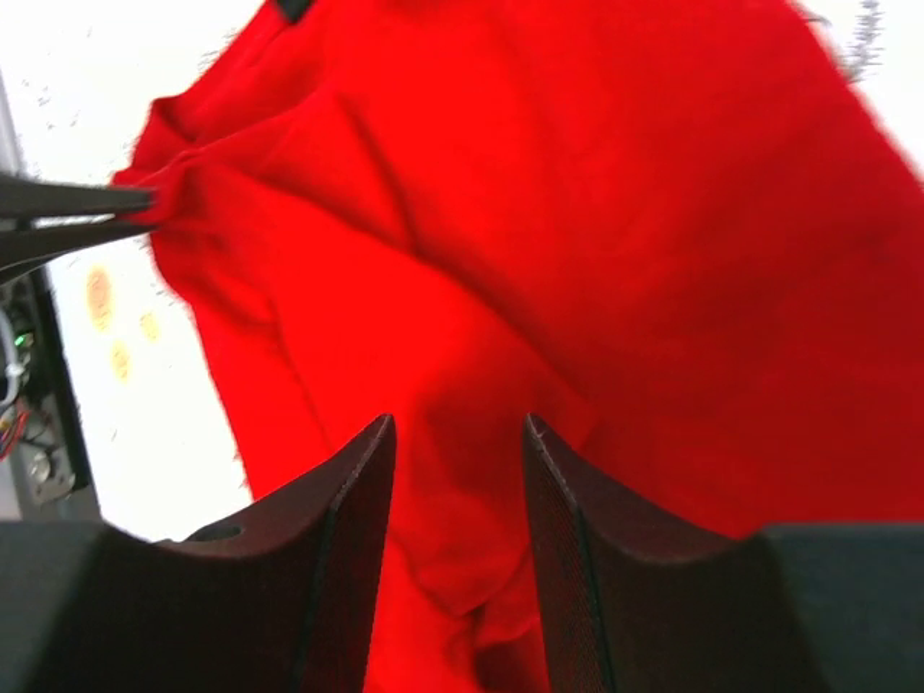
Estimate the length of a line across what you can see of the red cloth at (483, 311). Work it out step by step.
True size: about 22.3 cm
Edges: (233, 424), (878, 134)
Size in pixels = sqrt((878 - 233)^2 + (424 - 134)^2) = 707 px
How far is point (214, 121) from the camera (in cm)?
22.5
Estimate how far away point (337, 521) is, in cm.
8.1
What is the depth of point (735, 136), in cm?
12.4
